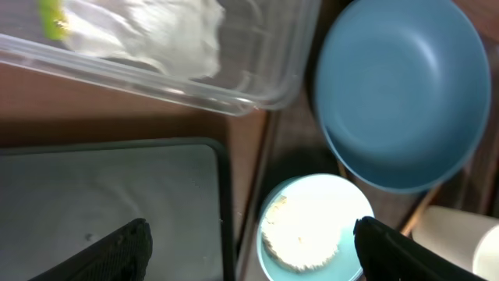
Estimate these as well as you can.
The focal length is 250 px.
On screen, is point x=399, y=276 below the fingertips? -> Yes.
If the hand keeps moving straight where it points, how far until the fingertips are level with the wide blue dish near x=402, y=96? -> 8.7 inches.
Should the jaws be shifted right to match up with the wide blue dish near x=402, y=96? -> Yes.
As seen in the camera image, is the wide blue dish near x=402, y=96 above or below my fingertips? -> Above.
